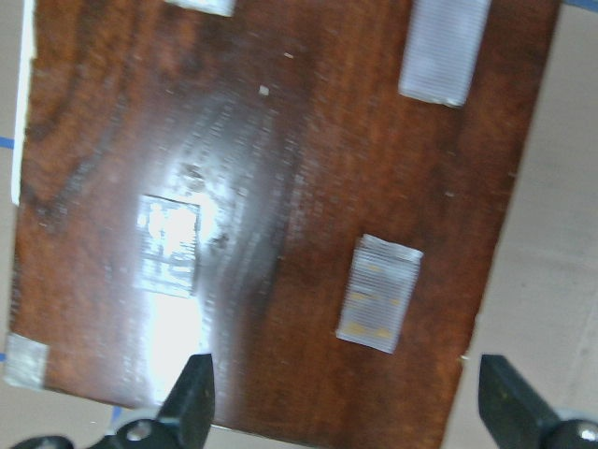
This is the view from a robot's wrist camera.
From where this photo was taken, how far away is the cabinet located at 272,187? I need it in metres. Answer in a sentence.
The z-distance from the camera to the cabinet located at 272,187 is 0.228 m.
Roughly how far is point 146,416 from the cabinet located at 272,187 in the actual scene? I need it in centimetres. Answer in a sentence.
In the real scene, point 146,416 and the cabinet located at 272,187 are separated by 14.2 cm, point to point.
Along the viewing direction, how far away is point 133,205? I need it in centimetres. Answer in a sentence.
The range from the camera to point 133,205 is 22.9 cm.
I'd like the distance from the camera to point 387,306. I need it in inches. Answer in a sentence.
In this image, the depth of point 387,306 is roughly 9.4 in.
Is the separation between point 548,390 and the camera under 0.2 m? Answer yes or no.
No
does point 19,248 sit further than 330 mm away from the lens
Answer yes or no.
No
